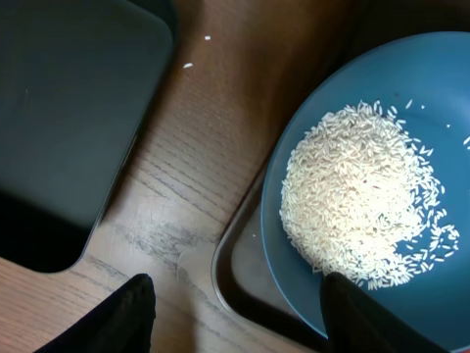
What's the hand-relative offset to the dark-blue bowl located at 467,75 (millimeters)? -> Right by 144 mm, up by 43 mm, forward by 135 mm.
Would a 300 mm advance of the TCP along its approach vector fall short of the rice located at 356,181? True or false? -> False.
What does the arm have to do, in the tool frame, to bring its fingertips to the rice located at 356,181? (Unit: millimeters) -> Right by 83 mm, down by 29 mm, forward by 128 mm.
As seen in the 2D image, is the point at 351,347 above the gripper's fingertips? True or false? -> False.
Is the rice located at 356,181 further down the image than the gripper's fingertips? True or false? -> False.
